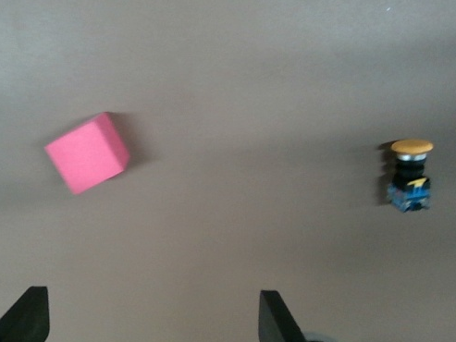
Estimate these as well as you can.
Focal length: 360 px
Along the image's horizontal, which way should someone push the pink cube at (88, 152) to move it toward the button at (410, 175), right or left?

right

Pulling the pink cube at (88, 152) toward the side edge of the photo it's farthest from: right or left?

right

